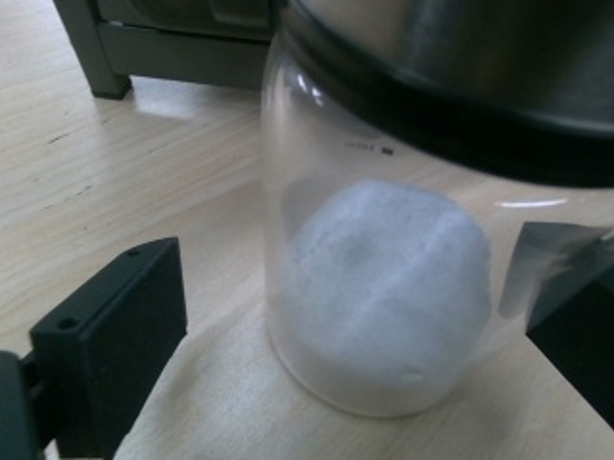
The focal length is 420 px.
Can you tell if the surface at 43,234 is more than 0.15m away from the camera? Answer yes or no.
No.
